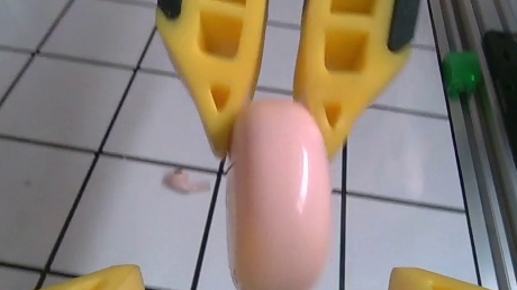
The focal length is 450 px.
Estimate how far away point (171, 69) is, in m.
0.427
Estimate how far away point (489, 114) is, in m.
0.430
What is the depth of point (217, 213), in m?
0.335
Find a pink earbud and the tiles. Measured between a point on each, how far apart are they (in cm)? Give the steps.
Pink earbud: pixel (183, 182), depth ≈ 34.6 cm
Tiles: pixel (15, 114), depth ≈ 37.7 cm
Gap in the image plane ≈ 15.9 cm
Depth gap = 37.7 − 34.6 = 3.1 cm
Distance = √(gap in the image plane² + depth gap²) = √(15.9² + 3.1²) = 16.2 cm
